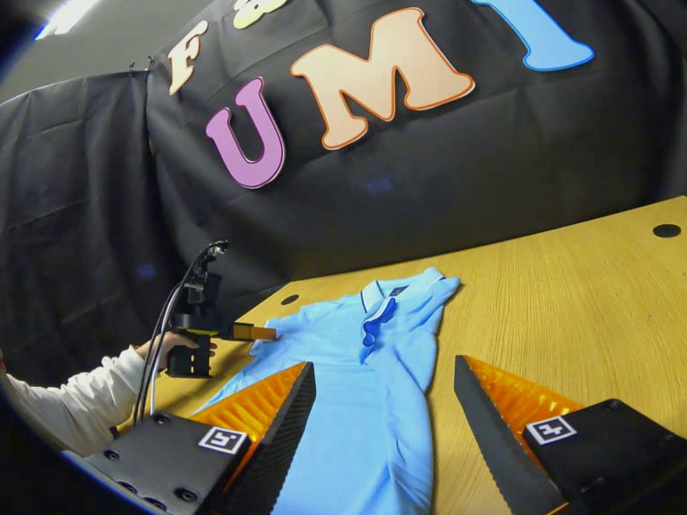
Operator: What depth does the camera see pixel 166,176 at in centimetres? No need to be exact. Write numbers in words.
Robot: Ninety-three centimetres.
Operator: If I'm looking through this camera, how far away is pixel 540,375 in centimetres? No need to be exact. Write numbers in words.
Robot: Twenty centimetres.
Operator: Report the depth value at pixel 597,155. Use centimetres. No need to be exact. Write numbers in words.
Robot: Thirty-eight centimetres.
